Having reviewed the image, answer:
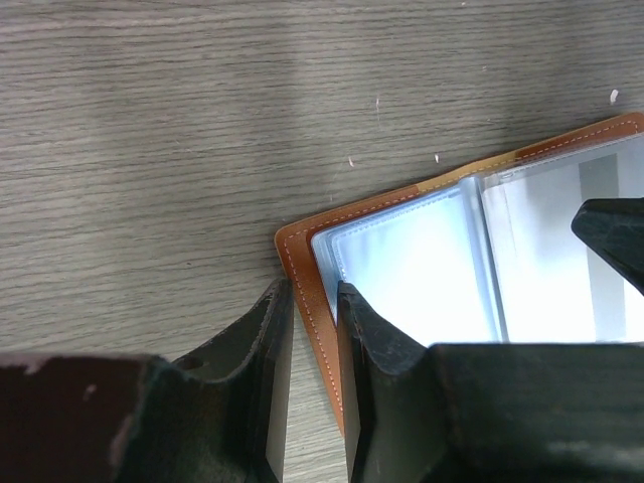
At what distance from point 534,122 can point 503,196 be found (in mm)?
33

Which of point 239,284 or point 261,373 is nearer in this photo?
point 261,373

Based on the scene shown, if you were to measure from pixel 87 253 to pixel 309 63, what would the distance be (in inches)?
3.97

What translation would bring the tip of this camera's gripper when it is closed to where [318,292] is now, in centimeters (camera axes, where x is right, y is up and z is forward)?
(0.2, -0.1, 0.5)

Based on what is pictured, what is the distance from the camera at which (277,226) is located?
0.148 meters

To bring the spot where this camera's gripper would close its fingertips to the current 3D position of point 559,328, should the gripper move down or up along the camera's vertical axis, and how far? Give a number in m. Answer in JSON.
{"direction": "down", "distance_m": 0.020}

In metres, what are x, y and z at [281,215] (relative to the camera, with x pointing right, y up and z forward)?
(-0.016, 0.010, 0.147)

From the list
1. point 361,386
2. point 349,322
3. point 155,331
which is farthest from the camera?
point 155,331

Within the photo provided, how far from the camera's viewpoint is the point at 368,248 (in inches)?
6.02

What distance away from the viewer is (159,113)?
0.128 meters

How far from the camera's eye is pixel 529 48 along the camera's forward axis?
0.147 meters

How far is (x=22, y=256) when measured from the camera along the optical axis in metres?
0.132

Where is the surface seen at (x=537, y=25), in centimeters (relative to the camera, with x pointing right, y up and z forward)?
(8.0, 8.1, 14.5)

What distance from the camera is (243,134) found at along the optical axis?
136 mm

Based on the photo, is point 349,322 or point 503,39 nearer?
point 349,322

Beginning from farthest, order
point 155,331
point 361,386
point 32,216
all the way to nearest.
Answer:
point 155,331, point 32,216, point 361,386

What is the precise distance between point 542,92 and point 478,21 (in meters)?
0.039

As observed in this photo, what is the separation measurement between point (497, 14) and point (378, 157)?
6.6 centimetres

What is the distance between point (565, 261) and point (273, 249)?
0.404 ft

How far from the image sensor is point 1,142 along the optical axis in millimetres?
121

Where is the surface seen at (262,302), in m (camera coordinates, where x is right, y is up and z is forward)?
(-0.018, -0.017, 0.118)

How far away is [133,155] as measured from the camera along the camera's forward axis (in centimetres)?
13.0

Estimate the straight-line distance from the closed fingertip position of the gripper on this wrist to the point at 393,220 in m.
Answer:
0.041

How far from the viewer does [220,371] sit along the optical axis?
0.224 ft

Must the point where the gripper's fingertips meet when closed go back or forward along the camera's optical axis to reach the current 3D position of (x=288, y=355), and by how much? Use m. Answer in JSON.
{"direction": "back", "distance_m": 0.025}

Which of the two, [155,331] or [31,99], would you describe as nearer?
[31,99]

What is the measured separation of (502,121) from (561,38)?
0.121 feet
